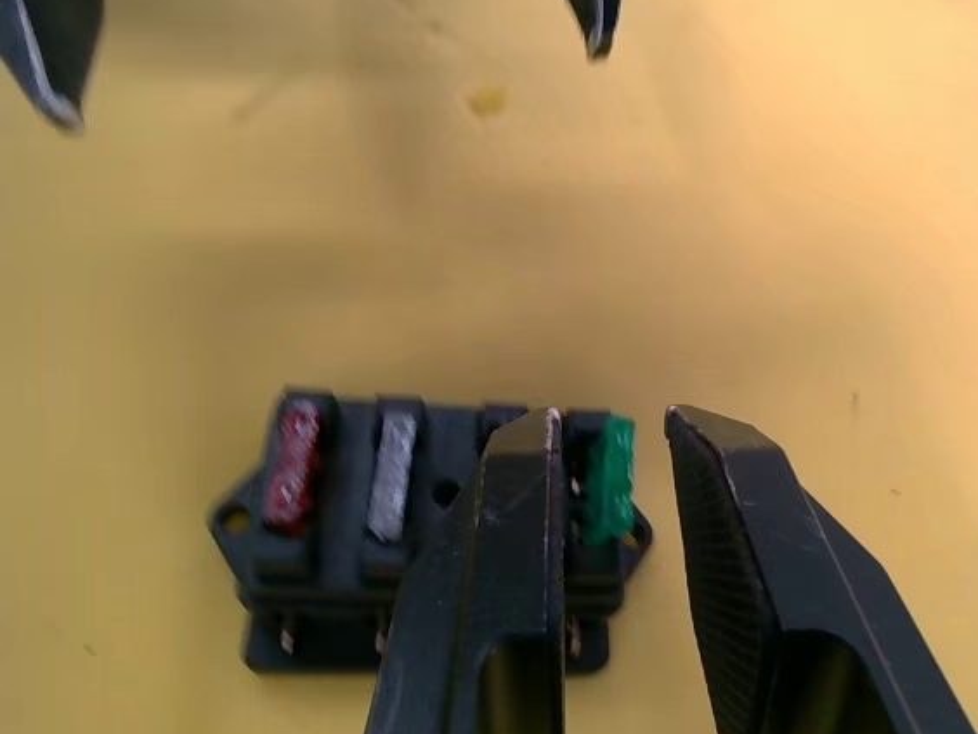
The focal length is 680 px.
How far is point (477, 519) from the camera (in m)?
0.07
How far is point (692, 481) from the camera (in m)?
0.09
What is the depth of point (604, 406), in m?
0.15
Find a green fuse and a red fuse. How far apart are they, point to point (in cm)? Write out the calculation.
Green fuse: at (611, 517), depth ≈ 10.7 cm
Red fuse: at (286, 509), depth ≈ 10.3 cm
Gap in the image plane ≈ 5.0 cm
Depth gap = 10.7 - 10.3 = 0.4 cm
Distance = √(gap in the image plane² + depth gap²) = √(5.0² + 0.4²) = 5.0 cm
